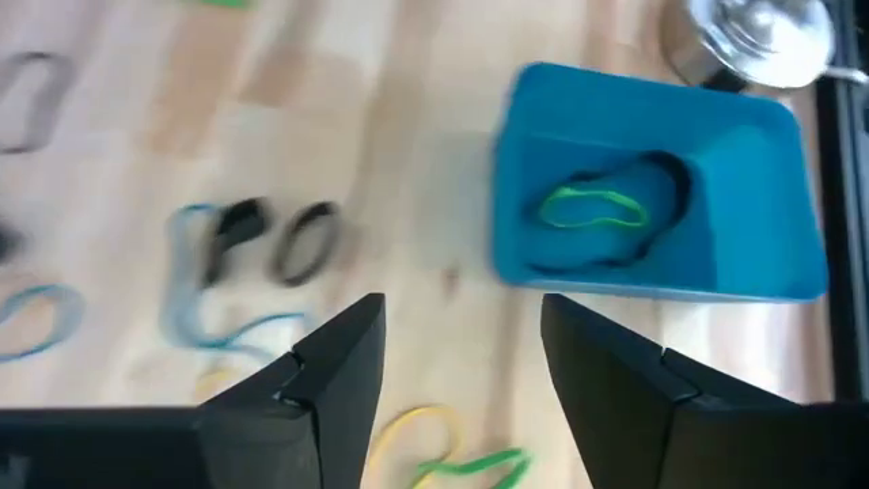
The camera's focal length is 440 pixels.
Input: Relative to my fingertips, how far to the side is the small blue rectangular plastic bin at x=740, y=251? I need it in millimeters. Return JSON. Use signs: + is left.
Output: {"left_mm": -198}
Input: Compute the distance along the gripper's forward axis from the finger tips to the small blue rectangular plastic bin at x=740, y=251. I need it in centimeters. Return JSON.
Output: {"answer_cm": 18.0}
